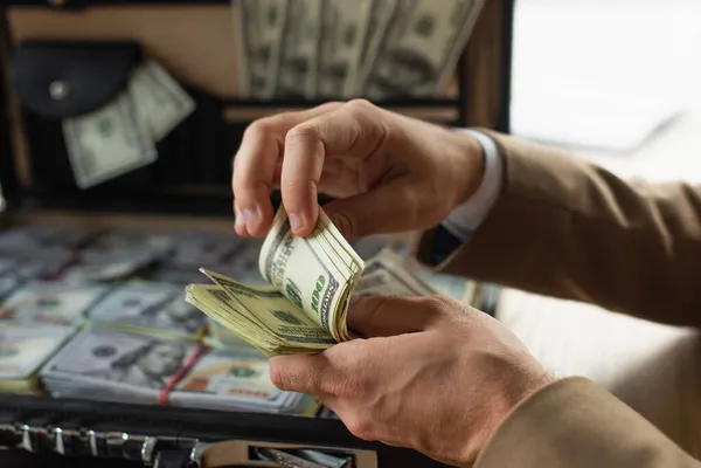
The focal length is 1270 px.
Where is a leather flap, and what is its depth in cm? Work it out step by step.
Location: (71, 75)
Opposite edges: (14, 83), (138, 60)
Apparent size = sqrt((138 - 14)^2 + (83 - 60)^2) = 126 px
Real size ≈ 11.0 cm
Depth = focal length * real size / apparent size = 1270 * 11.0 / 126 = 110.9 cm
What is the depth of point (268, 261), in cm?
80.1
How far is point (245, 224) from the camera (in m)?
0.807
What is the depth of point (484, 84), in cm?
106.1
